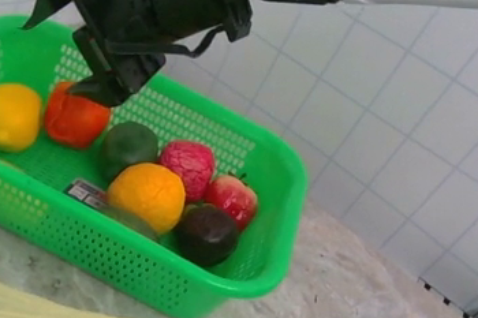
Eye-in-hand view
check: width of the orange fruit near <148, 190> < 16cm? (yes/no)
Yes

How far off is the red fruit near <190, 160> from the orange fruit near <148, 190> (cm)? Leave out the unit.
9

